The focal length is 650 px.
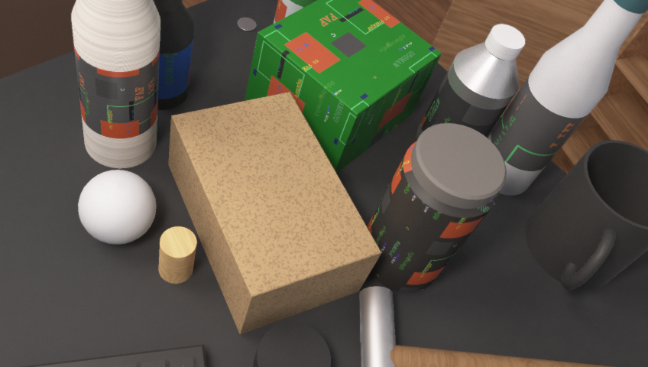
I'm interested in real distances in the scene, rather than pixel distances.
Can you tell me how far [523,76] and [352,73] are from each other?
1.203 m

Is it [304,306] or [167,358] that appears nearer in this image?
[167,358]

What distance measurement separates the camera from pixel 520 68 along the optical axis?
5.336ft

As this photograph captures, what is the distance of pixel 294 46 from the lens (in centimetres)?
55.7

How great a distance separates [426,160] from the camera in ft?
1.443

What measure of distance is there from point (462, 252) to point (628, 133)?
1.217m

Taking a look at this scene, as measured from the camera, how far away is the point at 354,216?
0.493 m

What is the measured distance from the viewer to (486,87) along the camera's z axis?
55.6 centimetres

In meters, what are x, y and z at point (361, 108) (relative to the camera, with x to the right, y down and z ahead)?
(0.031, -0.062, 0.532)

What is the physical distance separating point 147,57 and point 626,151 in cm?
40.8

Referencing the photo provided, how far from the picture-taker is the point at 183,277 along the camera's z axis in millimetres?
495

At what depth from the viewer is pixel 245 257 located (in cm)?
45.1

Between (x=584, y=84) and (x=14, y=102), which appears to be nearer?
(x=584, y=84)

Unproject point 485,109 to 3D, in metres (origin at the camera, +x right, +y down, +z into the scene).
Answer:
(0.142, -0.065, 0.571)

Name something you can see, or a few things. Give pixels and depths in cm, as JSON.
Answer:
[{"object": "box", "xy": [268, 209], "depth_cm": 47.8}, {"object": "bottle", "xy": [478, 83], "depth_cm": 55.6}, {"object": "coin", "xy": [247, 24], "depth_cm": 68.6}]

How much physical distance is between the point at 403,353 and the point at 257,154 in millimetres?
187

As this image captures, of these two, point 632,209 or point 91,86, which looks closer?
point 91,86

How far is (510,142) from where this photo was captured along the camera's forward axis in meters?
0.586
